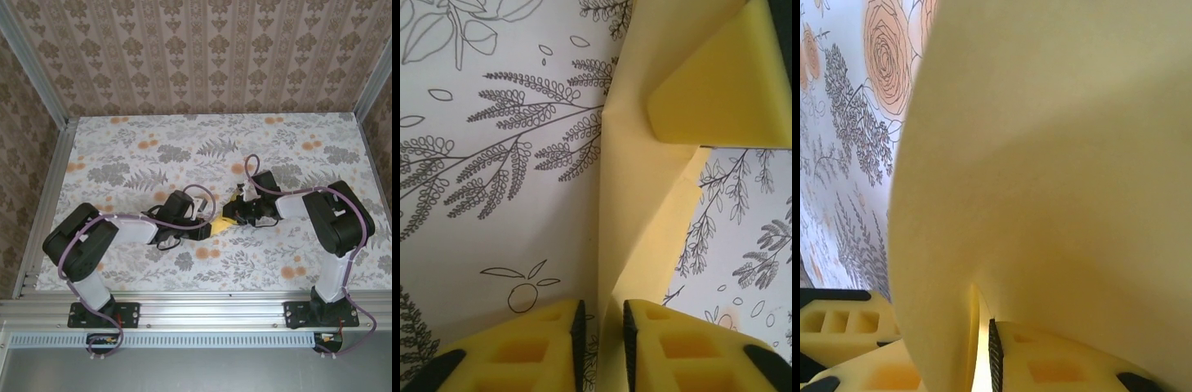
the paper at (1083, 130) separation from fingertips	0.06m
